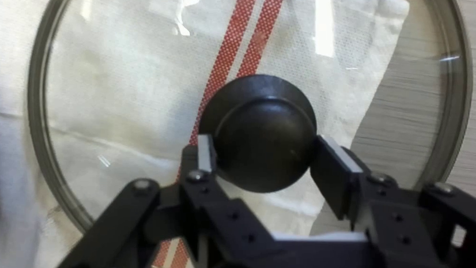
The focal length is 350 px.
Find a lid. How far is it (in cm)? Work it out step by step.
Position in the image: (171, 20)
Opposite edges: (29, 96), (467, 41)
Size in pixels = √((467 - 29)² + (96 - 41)²) = 441 px
Physical size ≈ 24.2 cm
Distance = focal length · physical size / size in pixels = 350 · 24.2 / 441 = 19.2 cm
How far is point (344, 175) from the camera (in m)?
0.135
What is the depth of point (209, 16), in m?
0.186
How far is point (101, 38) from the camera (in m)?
0.190
